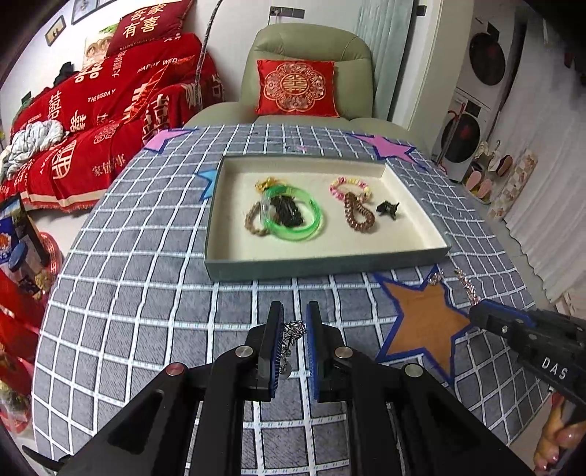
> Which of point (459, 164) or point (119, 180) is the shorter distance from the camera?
Point (119, 180).
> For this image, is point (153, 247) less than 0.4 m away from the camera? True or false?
True.
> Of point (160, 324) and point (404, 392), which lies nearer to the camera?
Point (404, 392).
